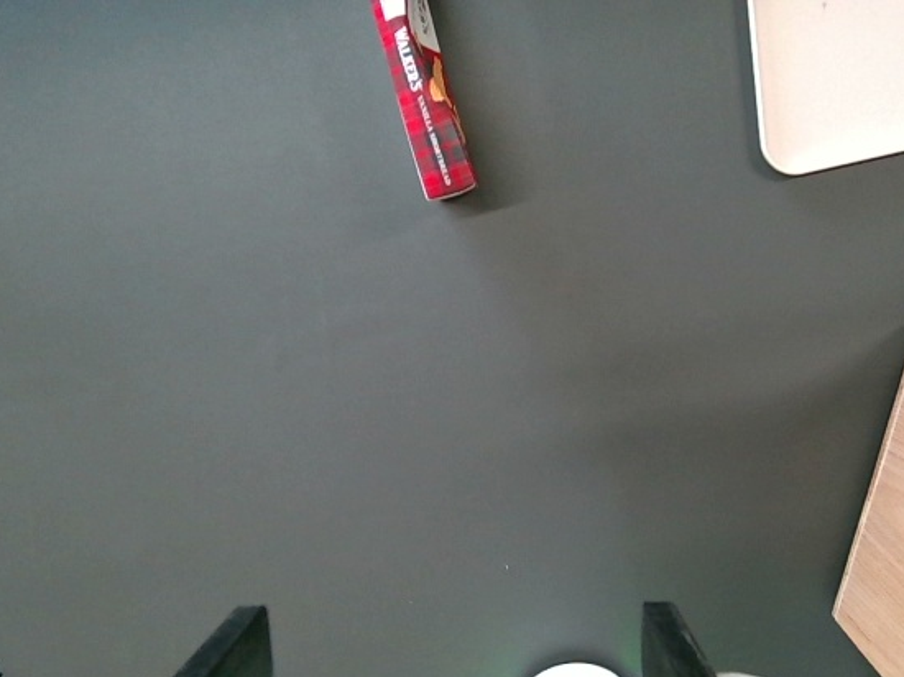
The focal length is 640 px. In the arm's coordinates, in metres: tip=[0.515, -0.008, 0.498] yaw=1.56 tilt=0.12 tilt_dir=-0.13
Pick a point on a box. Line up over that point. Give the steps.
Box: at (426, 99)
Where the gripper would land: (488, 316)
Gap right in the image ≈ -0.042 m
Gap up in the image ≈ 0.181 m
Image right, in the arm's axes = (cos(yaw), sin(yaw)) = (cos(1.56), sin(1.56)) = (0.011, 1.000)
Image up, in the arm's axes = (-sin(yaw), cos(yaw)) = (-1.000, 0.011)
Move = gap right × image right + gap up × image up = -0.042 × (0.011, 1.000) + 0.181 × (-1.000, 0.011) = (-0.181, -0.040) m
New position = tip + move = (0.515, -0.008) + (-0.181, -0.040) = (0.334, -0.048) m
Length of the move = √((-0.181)² + (-0.040)²) = 0.185 m
Lined up to begin with (within 0.02 m)? 0.185 ≥ 0.02, so no
